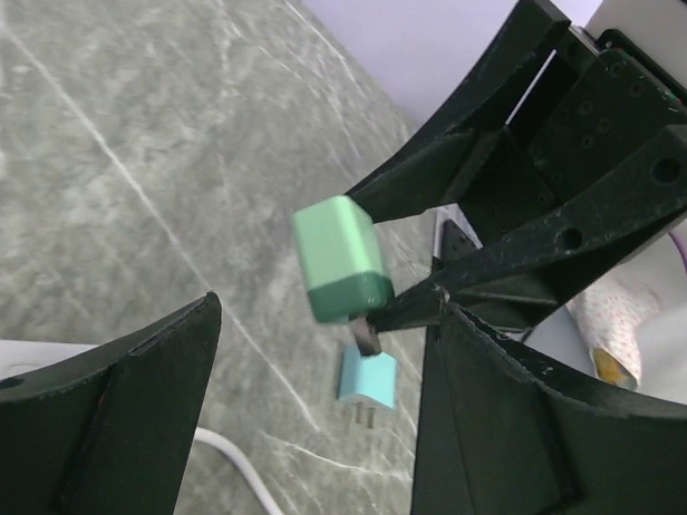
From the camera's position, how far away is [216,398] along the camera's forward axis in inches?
10.44

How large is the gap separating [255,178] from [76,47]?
15.3 cm

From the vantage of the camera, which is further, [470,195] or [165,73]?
[165,73]

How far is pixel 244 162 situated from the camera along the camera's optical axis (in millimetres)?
369

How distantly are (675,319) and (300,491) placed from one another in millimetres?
1054

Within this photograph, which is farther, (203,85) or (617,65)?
(203,85)

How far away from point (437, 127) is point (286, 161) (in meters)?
0.251

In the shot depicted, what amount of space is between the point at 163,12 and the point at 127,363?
0.386 m

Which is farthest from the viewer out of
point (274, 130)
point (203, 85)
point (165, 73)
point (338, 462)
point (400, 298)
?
point (274, 130)

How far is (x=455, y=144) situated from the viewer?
0.182 metres

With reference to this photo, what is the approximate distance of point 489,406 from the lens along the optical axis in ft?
0.322

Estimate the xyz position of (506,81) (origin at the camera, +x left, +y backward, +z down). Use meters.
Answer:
(-0.062, -0.165, -0.067)

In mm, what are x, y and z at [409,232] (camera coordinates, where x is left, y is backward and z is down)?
(-78, -516, -30)

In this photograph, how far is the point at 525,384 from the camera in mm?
80

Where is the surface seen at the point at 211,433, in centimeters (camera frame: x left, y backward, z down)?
(7.5, -24.7, 10.0)

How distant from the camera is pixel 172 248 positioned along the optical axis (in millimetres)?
286

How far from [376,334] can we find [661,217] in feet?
0.337

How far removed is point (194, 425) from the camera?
0.127 m

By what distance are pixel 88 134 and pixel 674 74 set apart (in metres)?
0.305

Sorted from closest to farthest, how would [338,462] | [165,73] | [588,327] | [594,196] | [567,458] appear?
[567,458] → [594,196] → [338,462] → [165,73] → [588,327]

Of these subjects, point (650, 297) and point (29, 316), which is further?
point (650, 297)

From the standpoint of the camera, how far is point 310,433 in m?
0.302

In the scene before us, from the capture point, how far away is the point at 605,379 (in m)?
0.752
